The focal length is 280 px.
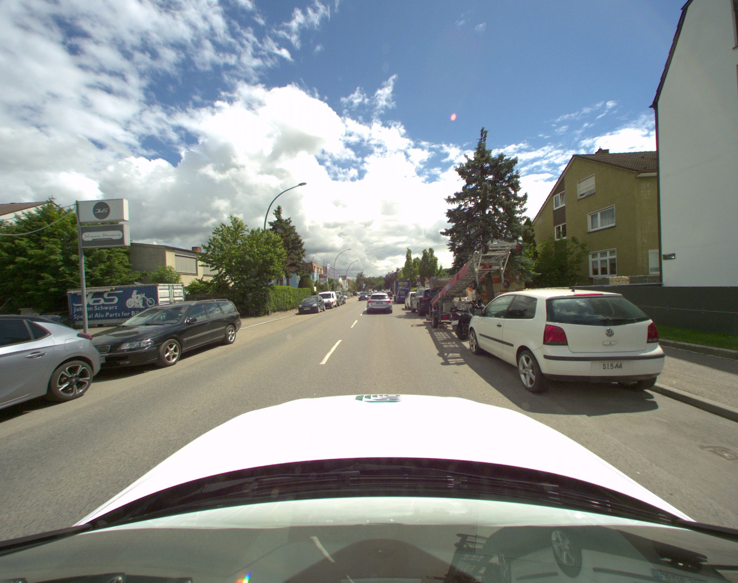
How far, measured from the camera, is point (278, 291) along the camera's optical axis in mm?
23116

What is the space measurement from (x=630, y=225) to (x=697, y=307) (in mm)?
13786

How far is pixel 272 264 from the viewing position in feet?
69.6

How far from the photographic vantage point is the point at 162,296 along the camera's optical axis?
18.5 metres

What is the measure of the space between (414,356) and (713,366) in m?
4.96

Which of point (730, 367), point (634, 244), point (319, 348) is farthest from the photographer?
point (634, 244)

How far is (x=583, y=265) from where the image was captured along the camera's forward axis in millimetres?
20842

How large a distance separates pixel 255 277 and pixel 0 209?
98.0 feet

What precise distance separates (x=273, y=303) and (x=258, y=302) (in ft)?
6.77

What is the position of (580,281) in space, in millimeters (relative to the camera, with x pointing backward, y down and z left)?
(-18837, -592, -14053)

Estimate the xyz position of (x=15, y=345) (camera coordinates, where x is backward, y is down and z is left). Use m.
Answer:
(-3.77, 0.75, 4.89)

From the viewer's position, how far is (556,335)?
148 inches

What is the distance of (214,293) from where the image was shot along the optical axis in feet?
68.2

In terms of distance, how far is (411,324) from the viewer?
1261cm

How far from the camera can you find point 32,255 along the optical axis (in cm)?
1864

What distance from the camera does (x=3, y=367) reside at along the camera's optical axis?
11.7 ft

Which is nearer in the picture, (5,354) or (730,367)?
(5,354)

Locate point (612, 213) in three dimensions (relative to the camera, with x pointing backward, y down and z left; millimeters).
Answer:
(-18616, -5068, -16073)

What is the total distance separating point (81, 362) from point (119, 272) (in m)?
23.5

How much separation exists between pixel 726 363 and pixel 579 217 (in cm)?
2036

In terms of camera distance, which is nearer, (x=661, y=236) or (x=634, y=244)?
(x=661, y=236)

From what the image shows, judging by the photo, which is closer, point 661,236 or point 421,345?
point 421,345

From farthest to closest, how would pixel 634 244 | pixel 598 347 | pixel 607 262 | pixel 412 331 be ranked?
pixel 607 262
pixel 634 244
pixel 412 331
pixel 598 347
